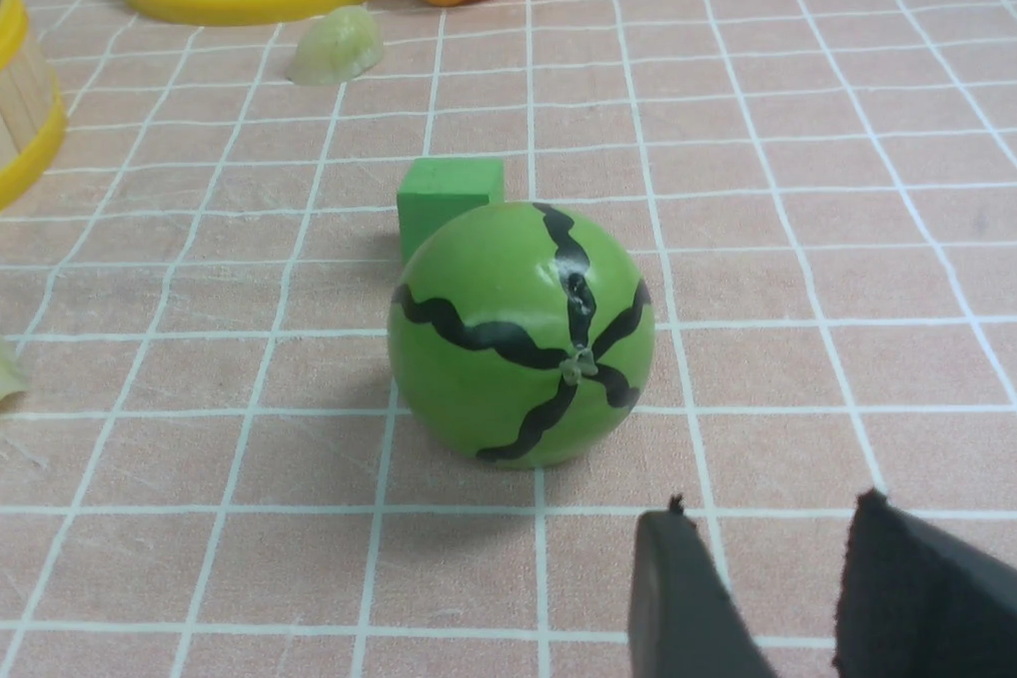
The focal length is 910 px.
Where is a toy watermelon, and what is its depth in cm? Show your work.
Location: (522, 304)
Edge pixels: (388, 334), (654, 334)
Size in the image = 654 - 388 = 266 px
Real size ~ 7.4 cm
Depth = focal length * real size / size in the image = 910 * 7.4 / 266 = 25.3 cm
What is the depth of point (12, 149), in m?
0.42
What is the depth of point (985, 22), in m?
0.46
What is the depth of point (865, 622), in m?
0.10
